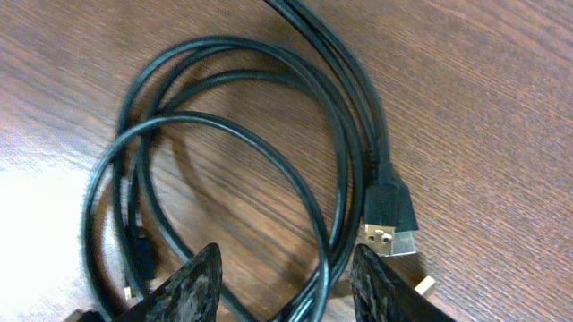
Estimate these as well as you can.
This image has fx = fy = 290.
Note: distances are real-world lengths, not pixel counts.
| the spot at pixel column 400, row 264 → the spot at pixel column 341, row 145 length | 6.6 cm |
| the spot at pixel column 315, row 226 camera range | 14.3 cm |
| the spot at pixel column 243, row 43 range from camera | 15.9 cm |
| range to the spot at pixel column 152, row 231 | 16.1 cm |
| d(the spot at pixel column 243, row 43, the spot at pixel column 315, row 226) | 10.6 cm |
